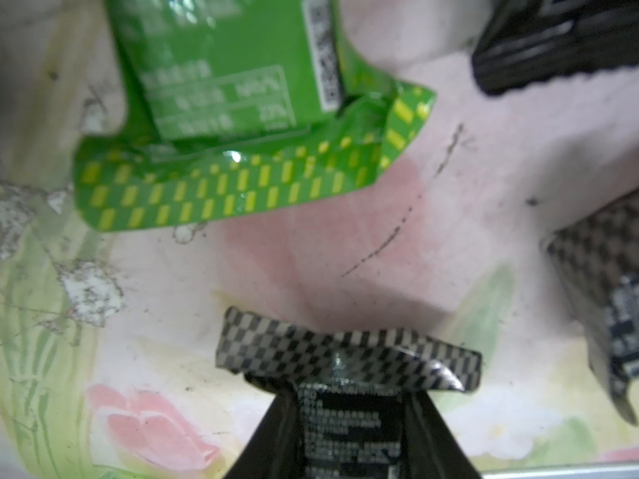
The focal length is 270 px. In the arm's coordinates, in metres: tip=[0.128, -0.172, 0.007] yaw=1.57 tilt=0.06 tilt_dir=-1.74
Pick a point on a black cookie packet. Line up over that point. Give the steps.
Black cookie packet: at (352, 420)
Going straight down, the gripper lands at: (351, 385)
Offset right in the image ≈ 0.002 m
Offset up in the image ≈ 0.012 m, after correcting for the viewing angle (in raw pixels, the point is below the landing spot)
Image right, in the arm's axes = (cos(yaw), sin(yaw)) = (cos(1.57), sin(1.57)) = (0.001, 1.000)
Image up, in the arm's axes = (-sin(yaw), cos(yaw)) = (-1.000, 0.001)
Move = offset right × image right + offset up × image up = 0.002 × (0.001, 1.000) + 0.012 × (-1.000, 0.001) = (-0.012, 0.002) m
Goal = tip + move = (0.128, -0.172) + (-0.012, 0.002) = (0.116, -0.170) m
Distance to move = √((-0.012)² + 0.002²) = 0.012 m
Lined up before the move (within 0.02 m)? 0.012 < 0.02, so yes
